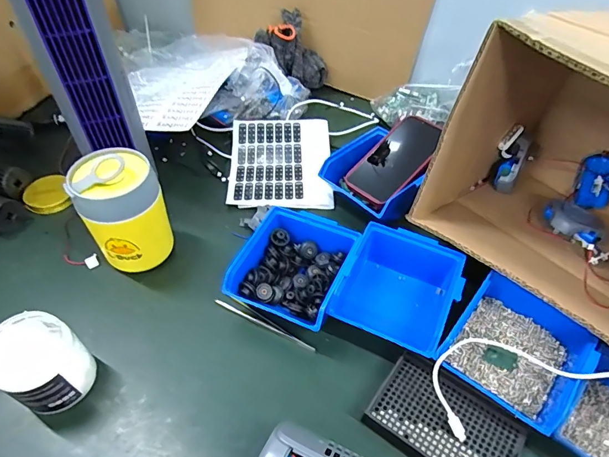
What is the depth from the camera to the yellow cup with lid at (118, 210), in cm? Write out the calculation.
Opposite edges: (94, 151), (154, 267)
Actual span parallel to the image plane ≈ 15.9 cm
Span in the image = √((154 − 94)² + (267 − 151)²) = 131 px
Focal length ≈ 410 px
Distance = focal length × actual span / span in the image = 410 × 15.9 / 131 = 49.8 cm
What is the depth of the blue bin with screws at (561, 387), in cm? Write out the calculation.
Opposite edges: (462, 314), (577, 392)
Actual span parallel to the image plane ≈ 14.2 cm
Span in the image = √((577 − 462)² + (392 − 314)²) = 139 px
Distance = focal length × actual span / span in the image = 410 × 14.2 / 139 = 41.9 cm
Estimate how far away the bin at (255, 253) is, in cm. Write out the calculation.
Opposite edges: (314, 214), (268, 312)
Actual span parallel to the image plane ≈ 12.9 cm
Span in the image = √((314 − 268)² + (312 − 214)²) = 108 px
Distance = focal length × actual span / span in the image = 410 × 12.9 / 108 = 49.0 cm
